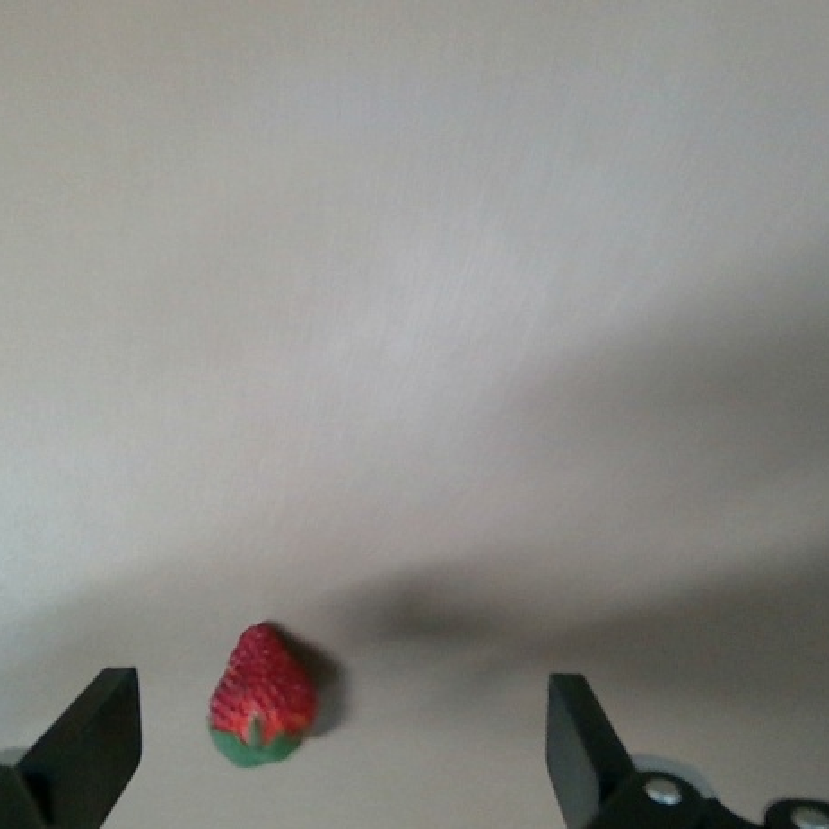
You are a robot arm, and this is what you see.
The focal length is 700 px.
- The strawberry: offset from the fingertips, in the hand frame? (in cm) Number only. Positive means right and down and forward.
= -3.0, 3.3, 4.6
